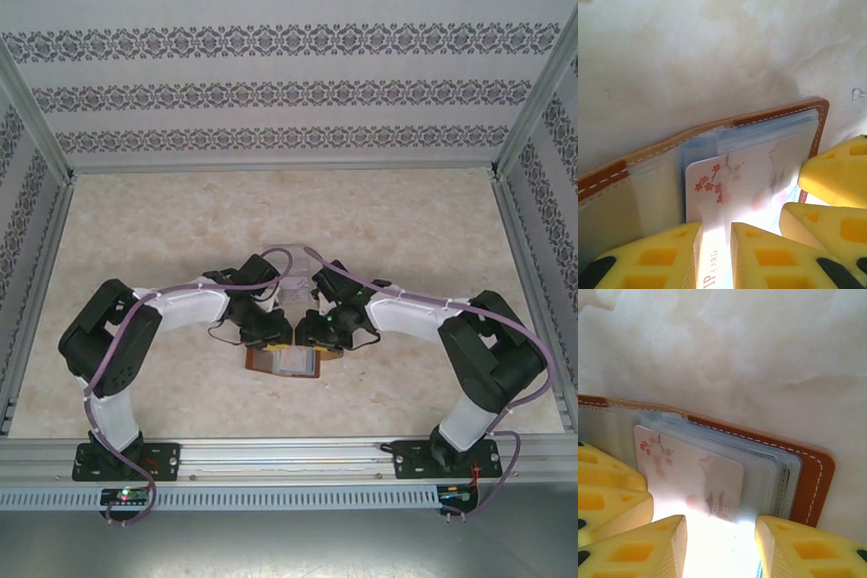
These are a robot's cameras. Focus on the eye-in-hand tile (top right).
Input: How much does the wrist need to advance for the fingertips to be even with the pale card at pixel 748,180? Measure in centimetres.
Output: 1.3 centimetres
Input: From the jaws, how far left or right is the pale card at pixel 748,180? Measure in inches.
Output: 0.5 inches right
